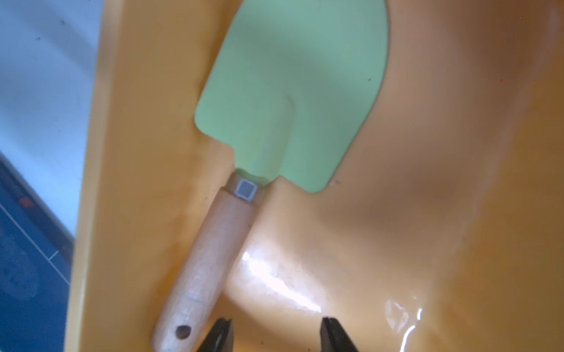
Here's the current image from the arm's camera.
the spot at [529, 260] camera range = 0.10 meters.
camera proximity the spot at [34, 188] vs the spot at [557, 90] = The spot at [557, 90].
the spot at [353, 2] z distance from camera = 0.11 meters.
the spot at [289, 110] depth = 0.12 meters.
